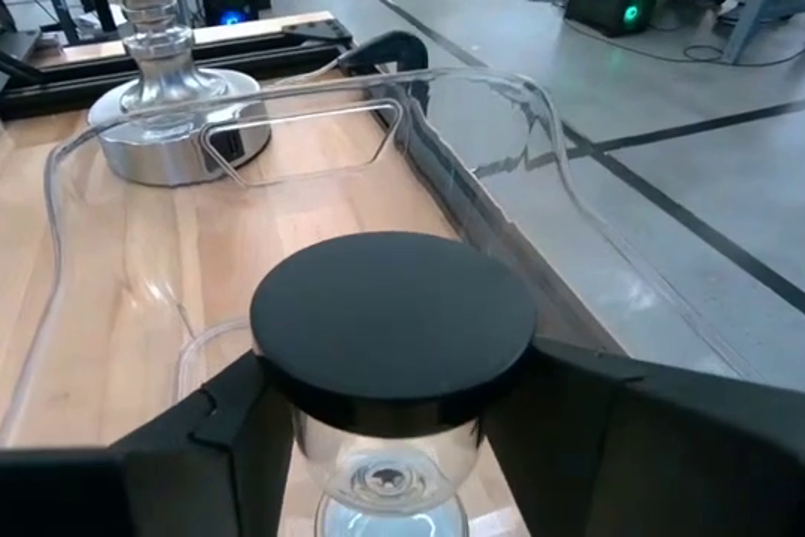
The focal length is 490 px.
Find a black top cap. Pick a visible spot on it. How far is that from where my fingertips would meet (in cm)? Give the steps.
Where the fingertips would meet: pixel (388, 350), depth ≈ 10.9 cm
Black top cap: pixel (395, 313), depth ≈ 8.4 cm
Forward = object depth − fingertip depth = 8.4 − 10.9 = -2.5 cm
Right of the fingertips ≈ -0.1 cm
Down from the fingertips ≈ -1.0 cm
Distance = √(forward² + right² + down²) = √((-2.5)² + (-0.1)² + (-1.0)²) = 2.7 cm
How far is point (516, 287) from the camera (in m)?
0.089
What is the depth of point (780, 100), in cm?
210.9
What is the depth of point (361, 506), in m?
0.085
